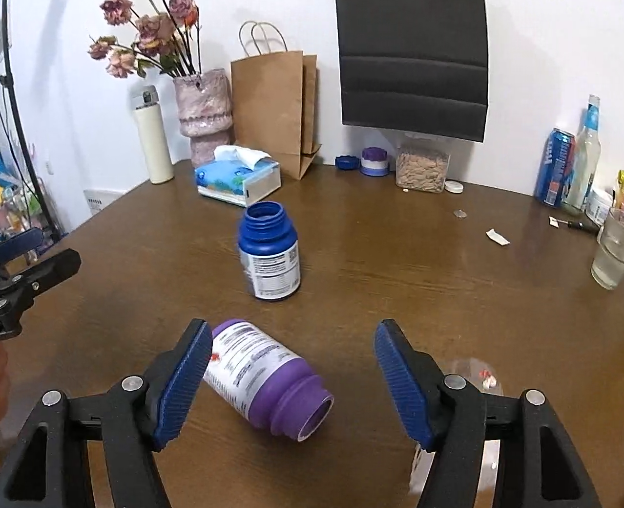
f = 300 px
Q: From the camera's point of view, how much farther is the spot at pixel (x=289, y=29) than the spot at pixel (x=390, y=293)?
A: 18.1 cm.
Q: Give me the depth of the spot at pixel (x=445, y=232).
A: Approximately 43.4 cm.
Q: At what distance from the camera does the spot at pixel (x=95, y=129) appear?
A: I'd estimate 87.3 cm.
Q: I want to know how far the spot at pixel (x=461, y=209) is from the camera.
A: 49.3 cm or so.
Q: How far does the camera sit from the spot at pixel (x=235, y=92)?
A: Looks like 60.7 cm.
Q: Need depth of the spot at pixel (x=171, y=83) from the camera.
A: Approximately 67.8 cm.
